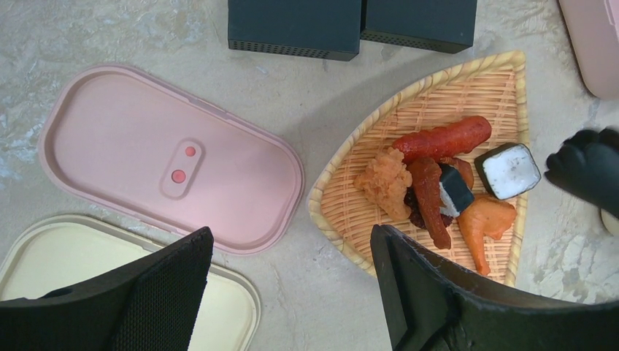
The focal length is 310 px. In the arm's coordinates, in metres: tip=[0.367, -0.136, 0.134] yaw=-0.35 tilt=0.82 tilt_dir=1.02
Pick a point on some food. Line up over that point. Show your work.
Food: pixel (444, 142)
Going straight down, the gripper lands at: (274, 201)
Offset right in the image ≈ 0.135 m
Offset up in the image ≈ 0.049 m
Image right, in the arm's axes = (cos(yaw), sin(yaw)) = (cos(-0.35), sin(-0.35)) = (0.939, -0.343)
Image up, in the arm's axes = (-sin(yaw), cos(yaw)) = (0.343, 0.939)
Move = offset right · image right + offset up · image up = 0.135 · (0.939, -0.343) + 0.049 · (0.343, 0.939) = (0.144, 0.000) m
Target = tip + move = (0.367, -0.136) + (0.144, 0.000) = (0.511, -0.136) m
Length of the move = √(0.144² + 0.000²) = 0.144 m
Lined up to begin with (within 0.02 m)? 0.144 ≥ 0.02, so no
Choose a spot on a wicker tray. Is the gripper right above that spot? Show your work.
Wicker tray: pixel (478, 88)
Going straight down, the gripper lands at: (274, 201)
Offset right in the image ≈ 0.174 m
Offset up in the image ≈ 0.098 m
Image right, in the arm's axes = (cos(yaw), sin(yaw)) = (cos(-0.35), sin(-0.35)) = (0.939, -0.343)
Image up, in the arm's axes = (-sin(yaw), cos(yaw)) = (0.343, 0.939)
Move = offset right · image right + offset up · image up = 0.174 · (0.939, -0.343) + 0.098 · (0.343, 0.939) = (0.197, 0.032) m
Target = tip + move = (0.367, -0.136) + (0.197, 0.032) = (0.564, -0.104) m
Length of the move = √(0.197² + 0.032²) = 0.200 m
Lined up (within 0.02 m)? 0.200 ≥ 0.02, so no
